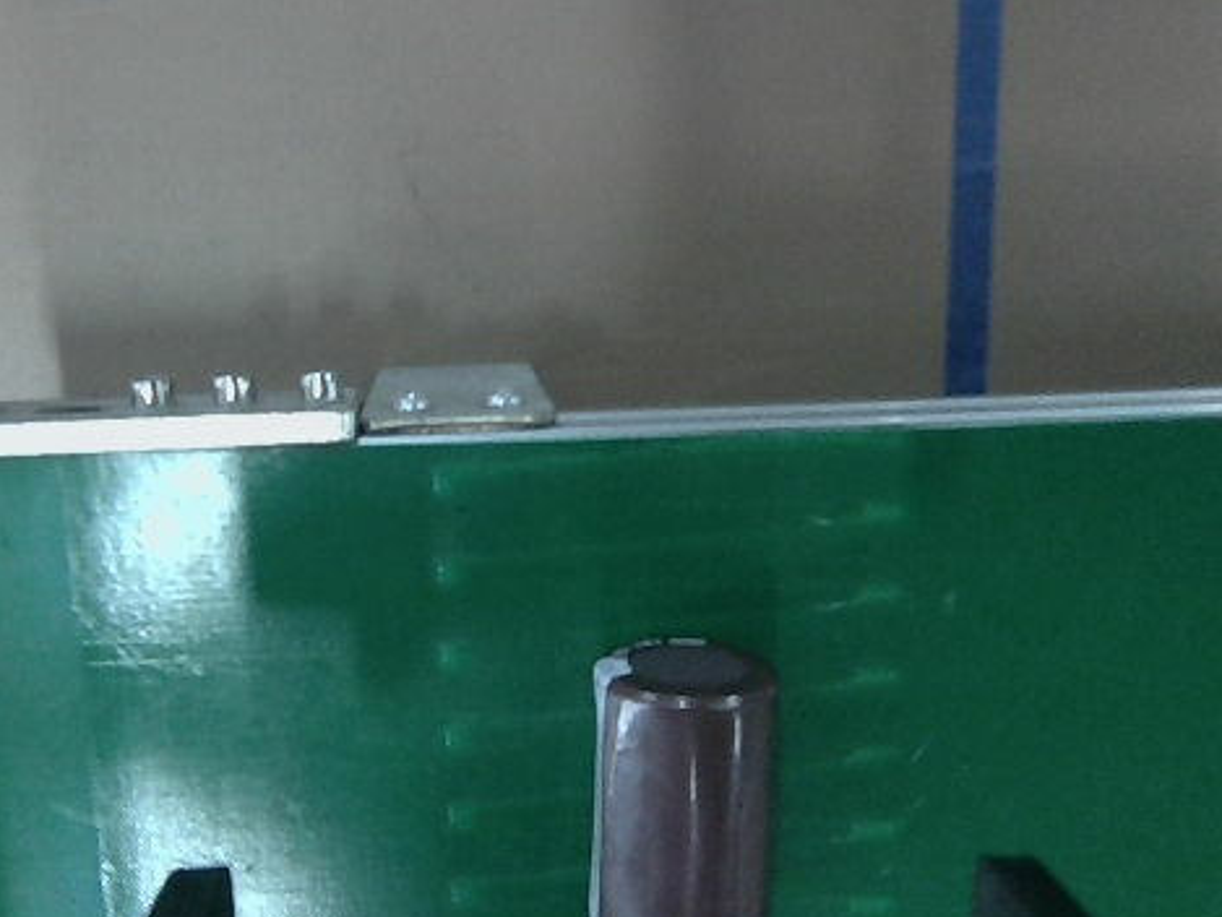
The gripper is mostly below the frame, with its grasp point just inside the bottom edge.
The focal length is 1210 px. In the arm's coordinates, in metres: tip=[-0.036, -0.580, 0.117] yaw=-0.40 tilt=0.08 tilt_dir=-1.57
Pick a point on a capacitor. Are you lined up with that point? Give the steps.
Capacitor: pixel (686, 707)
Spot straight below the gripper: (561, 736)
Error right in the image ≈ 0.019 m
Error up in the image ≈ 0.010 m
Image right, in the arm's axes = (cos(yaw), sin(yaw)) = (cos(-0.40), sin(-0.40)) = (0.921, -0.389)
Image up, in the arm's axes = (-sin(yaw), cos(yaw)) = (0.389, 0.921)
Move = error right × image right + error up × image up = 0.019 × (0.921, -0.389) + 0.010 × (0.389, 0.921) = (0.021, 0.002) m
Goal = tip + move = (-0.036, -0.580) + (0.021, 0.002) = (-0.015, -0.578) m
Length of the move = √(0.021² + 0.002²) = 0.021 m
Lined up (within 0.02 m)? 0.021 ≥ 0.02, so no
